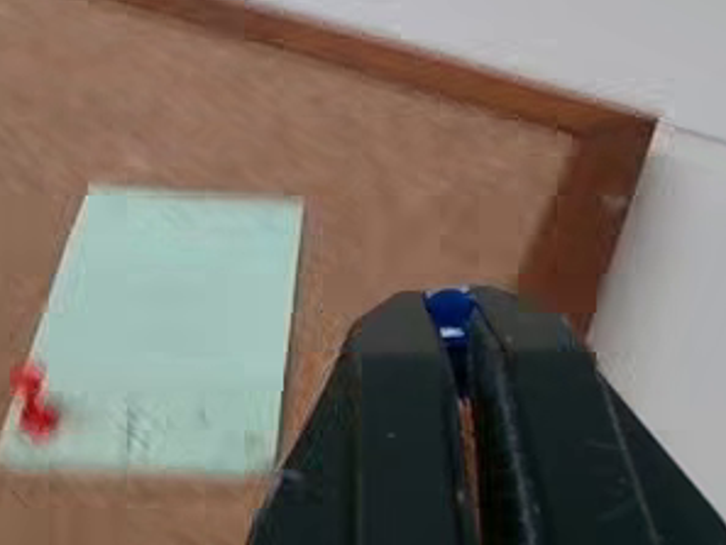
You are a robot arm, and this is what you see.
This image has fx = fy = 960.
The pale green note is roughly 0.049 metres across.
In camera coordinates, the pale green note has a depth of 0.192 metres.
